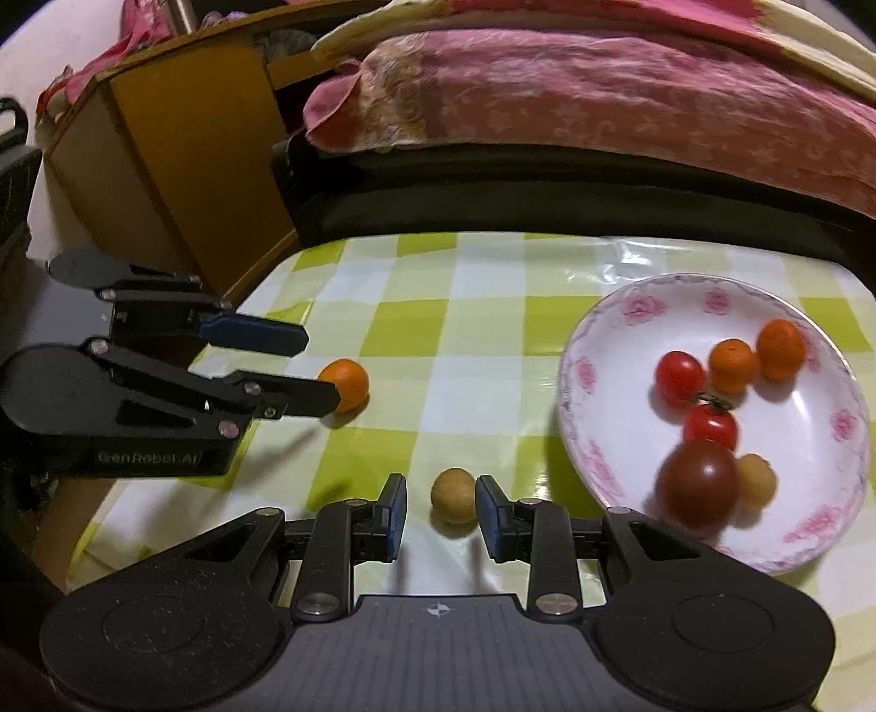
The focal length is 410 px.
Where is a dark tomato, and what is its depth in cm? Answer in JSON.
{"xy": [697, 482], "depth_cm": 13.3}
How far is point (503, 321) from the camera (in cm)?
27.7
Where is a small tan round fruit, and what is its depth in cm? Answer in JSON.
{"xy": [453, 496], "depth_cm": 18.5}
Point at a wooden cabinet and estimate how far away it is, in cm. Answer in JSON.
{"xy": [181, 181], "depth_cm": 56.0}
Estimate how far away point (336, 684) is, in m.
0.040
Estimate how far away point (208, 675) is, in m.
0.036
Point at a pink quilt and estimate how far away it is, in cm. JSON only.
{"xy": [603, 93], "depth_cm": 23.1}
